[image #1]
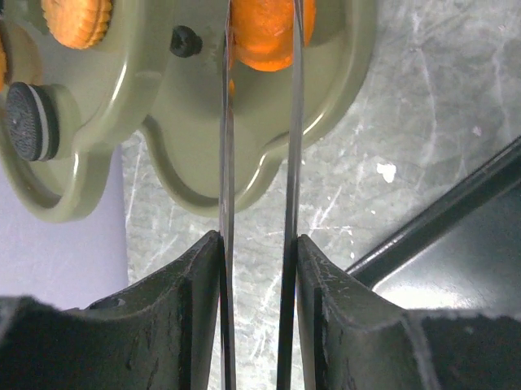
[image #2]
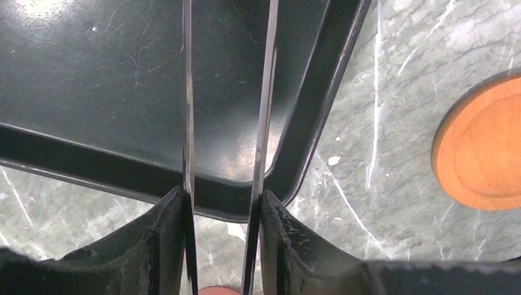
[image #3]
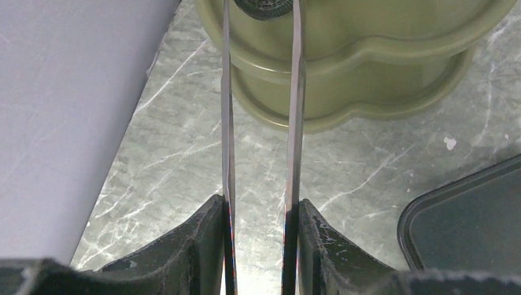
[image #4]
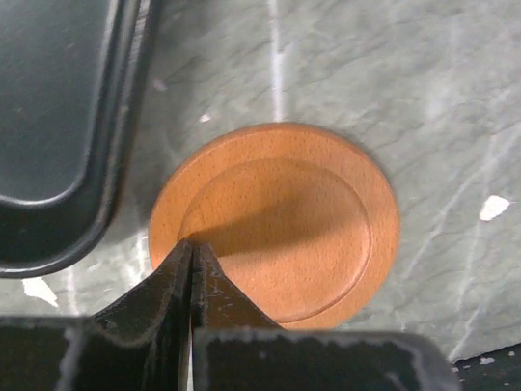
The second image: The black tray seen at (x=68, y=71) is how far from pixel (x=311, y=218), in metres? 0.189
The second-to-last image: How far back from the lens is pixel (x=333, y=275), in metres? 0.068
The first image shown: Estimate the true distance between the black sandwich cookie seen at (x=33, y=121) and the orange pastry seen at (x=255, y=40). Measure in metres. 0.138
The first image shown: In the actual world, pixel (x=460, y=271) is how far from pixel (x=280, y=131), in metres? 0.146
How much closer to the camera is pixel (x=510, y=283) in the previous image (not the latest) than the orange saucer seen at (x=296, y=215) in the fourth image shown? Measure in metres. 0.114
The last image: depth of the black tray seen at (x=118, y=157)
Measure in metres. 0.113
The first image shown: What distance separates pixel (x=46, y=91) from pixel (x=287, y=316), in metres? 0.192
